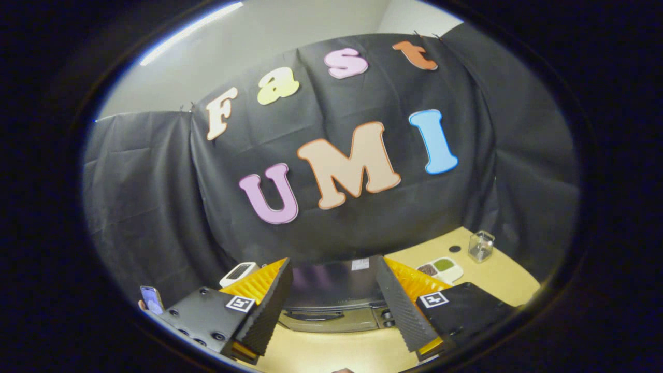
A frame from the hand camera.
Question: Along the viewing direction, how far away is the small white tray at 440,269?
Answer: I'd say 46.4 cm.

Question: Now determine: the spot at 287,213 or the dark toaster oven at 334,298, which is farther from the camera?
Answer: The farther one is the spot at 287,213.

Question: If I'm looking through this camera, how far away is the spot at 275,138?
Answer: 67.5 cm or so.

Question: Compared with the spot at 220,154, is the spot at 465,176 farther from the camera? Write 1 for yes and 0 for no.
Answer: 0

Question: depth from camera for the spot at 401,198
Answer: It's 67.1 cm away.

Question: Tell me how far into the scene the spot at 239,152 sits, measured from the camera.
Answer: 71.7 cm from the camera.

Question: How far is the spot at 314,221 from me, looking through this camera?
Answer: I'd say 74.5 cm.

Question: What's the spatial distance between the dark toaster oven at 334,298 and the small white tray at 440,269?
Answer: Around 41.1 cm, point to point.

